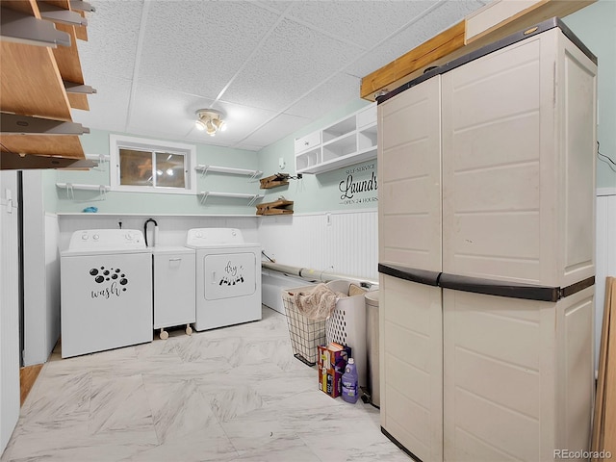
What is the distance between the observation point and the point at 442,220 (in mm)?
1375

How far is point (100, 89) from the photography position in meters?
2.73

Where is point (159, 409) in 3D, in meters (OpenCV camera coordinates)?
(-0.94, 1.13, 2.02)

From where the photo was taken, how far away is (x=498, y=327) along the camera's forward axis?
122cm

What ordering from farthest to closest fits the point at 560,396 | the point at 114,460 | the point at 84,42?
the point at 84,42 → the point at 114,460 → the point at 560,396

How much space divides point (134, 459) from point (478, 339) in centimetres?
172

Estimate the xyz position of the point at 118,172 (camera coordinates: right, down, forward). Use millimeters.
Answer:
(-2322, -715, 3922)

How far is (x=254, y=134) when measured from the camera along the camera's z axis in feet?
13.2

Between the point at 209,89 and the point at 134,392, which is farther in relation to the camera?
the point at 209,89

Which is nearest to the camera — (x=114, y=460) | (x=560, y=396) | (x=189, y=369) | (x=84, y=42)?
(x=560, y=396)

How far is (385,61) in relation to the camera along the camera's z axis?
2352mm

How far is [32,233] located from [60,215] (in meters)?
1.05

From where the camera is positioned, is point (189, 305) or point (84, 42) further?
point (189, 305)

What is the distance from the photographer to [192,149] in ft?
14.3

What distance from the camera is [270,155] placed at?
4543 millimetres

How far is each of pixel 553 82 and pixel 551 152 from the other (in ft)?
0.77

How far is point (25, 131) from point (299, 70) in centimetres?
195

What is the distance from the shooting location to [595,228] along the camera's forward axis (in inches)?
53.7

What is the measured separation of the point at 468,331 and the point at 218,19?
2092 millimetres

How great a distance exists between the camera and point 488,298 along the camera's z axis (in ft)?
4.07

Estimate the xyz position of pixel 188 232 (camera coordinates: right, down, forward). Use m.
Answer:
(-1.59, 0.02, 4.23)

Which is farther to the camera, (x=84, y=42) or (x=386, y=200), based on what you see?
(x=84, y=42)

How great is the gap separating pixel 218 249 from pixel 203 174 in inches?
53.5
